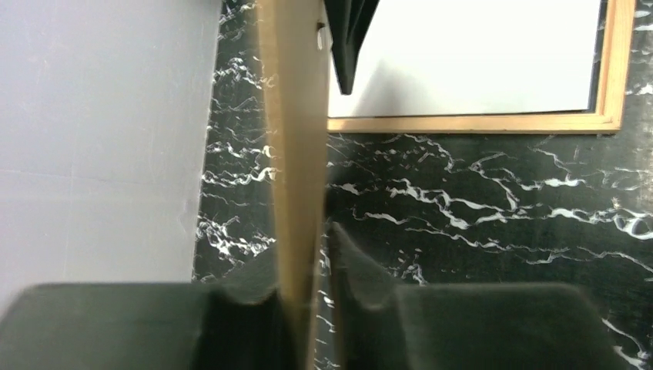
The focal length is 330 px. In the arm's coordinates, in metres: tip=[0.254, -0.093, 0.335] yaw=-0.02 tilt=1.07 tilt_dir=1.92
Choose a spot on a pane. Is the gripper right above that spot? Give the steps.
Pane: pixel (461, 58)
Where the gripper would land: (458, 220)
Gap right in the picture: about 0.010 m
Gap up in the picture: about 0.207 m
Picture right, in the arm's axes = (cos(yaw), sin(yaw)) = (cos(-0.02), sin(-0.02)) = (1.000, -0.020)
Picture up, in the arm's axes = (-sin(yaw), cos(yaw)) = (0.020, 1.000)
Move = gap right * picture right + gap up * picture up = 0.010 * (1.000, -0.020) + 0.207 * (0.020, 1.000) = (0.014, 0.207) m
New position = tip + move = (0.254, -0.093) + (0.014, 0.207) = (0.268, 0.114) m
Length of the move = sqrt(0.014^2 + 0.207^2) = 0.207 m
Lined up (within 0.02 m)? 0.207 >= 0.02, so no
